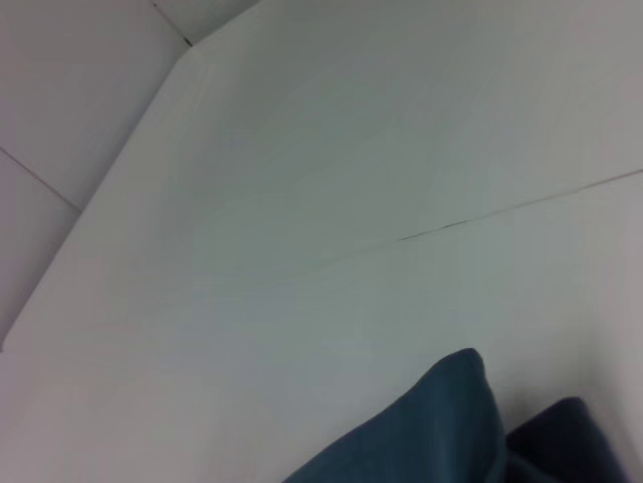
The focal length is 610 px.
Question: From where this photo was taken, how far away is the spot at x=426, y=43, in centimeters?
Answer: It's roughly 51.9 cm from the lens.

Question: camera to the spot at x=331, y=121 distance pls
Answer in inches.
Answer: 21.3 in or so.

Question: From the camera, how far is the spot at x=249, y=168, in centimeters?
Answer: The depth is 58.3 cm.

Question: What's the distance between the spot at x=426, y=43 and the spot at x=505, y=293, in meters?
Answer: I get 0.293 m.

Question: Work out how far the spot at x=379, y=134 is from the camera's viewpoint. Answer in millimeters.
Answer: It's about 473 mm away.

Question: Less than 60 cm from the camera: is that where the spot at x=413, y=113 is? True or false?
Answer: True.

